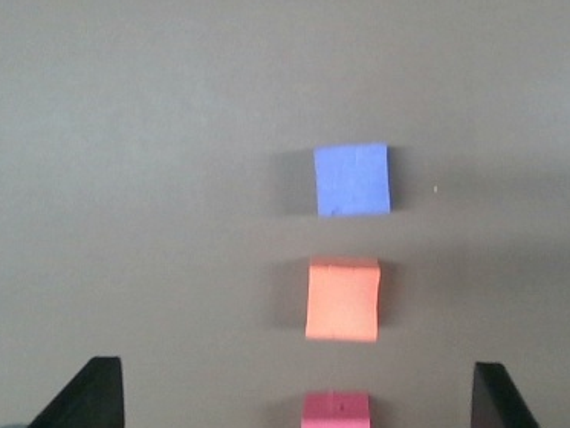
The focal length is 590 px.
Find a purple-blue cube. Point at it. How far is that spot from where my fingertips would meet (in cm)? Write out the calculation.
Where the fingertips would meet: at (299, 395), depth: about 16.4 cm
Purple-blue cube: at (350, 171), depth: about 50.6 cm
Forward = object depth - fingertip depth = 50.6 - 16.4 = 34.2 cm
Right of the fingertips: about 2.2 cm
Down from the fingertips: about -6.2 cm
Distance = sqrt(forward^2 + right^2 + down^2) = sqrt(34.2^2 + 2.2^2 + (-6.2)^2) = 34.8 cm
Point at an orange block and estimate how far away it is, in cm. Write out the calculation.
Position in the image: (343, 286)
Opposite edges: (341, 340), (345, 261)
Apparent size = sqrt((345 - 341)^2 + (340 - 261)^2) = 79 px
Physical size: about 6.8 cm
Distance = focal length * physical size / apparent size = 590 * 6.8 / 79 = 50.8 cm
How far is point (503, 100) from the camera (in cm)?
55.9
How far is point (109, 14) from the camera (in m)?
0.56
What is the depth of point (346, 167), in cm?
50.5
